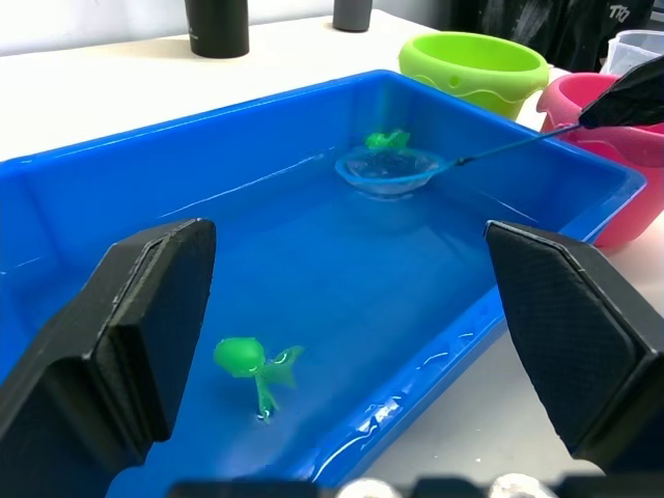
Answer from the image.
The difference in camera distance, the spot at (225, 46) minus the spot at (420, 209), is nine inches.
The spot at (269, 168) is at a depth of eleven inches.
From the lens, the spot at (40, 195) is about eight inches away.
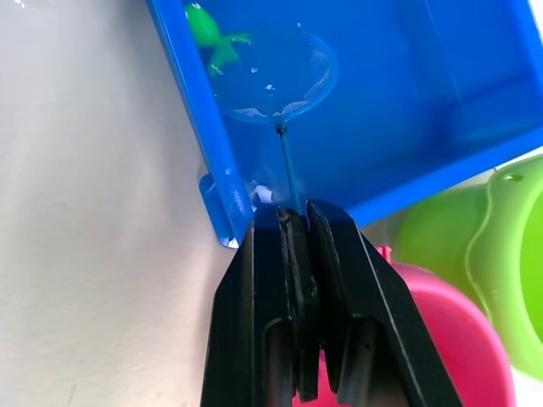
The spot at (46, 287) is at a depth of seven inches.
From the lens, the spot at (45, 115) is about seven inches away.
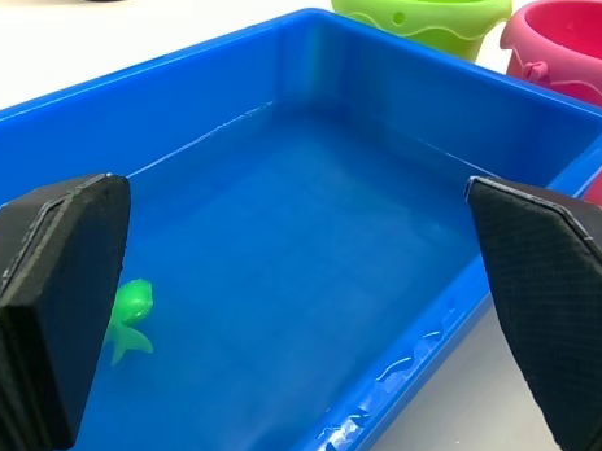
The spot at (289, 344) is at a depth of eight inches.
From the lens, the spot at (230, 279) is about nine inches away.
